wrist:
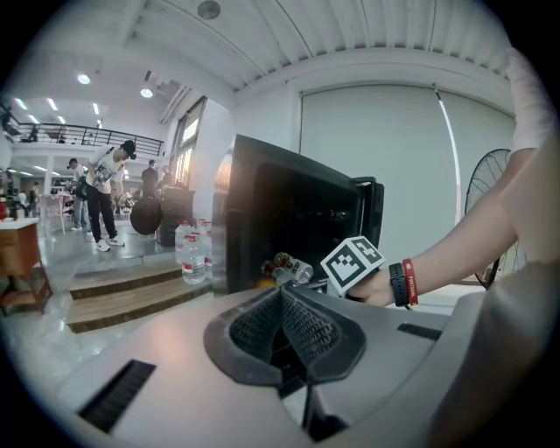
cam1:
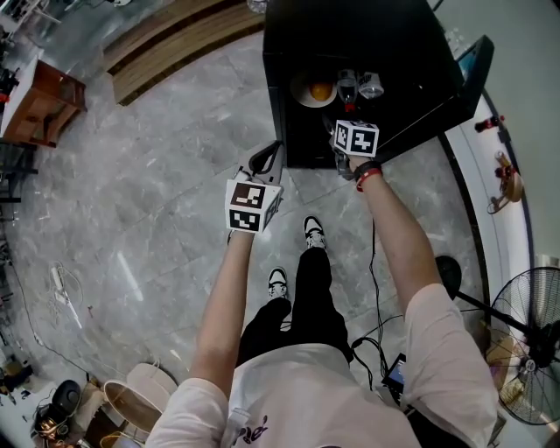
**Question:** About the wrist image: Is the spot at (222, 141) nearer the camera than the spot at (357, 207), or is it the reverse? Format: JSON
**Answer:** {"answer": "spot at (357, 207)"}

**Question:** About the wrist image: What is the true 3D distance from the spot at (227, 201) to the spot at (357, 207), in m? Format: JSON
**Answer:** {"answer_m": 0.36}

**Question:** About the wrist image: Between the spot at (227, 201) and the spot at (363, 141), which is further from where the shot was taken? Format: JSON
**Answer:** {"answer": "spot at (363, 141)"}

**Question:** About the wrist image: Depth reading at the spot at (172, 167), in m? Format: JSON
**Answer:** {"answer_m": 4.42}

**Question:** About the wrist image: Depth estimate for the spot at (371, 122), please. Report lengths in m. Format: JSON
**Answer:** {"answer_m": 1.14}

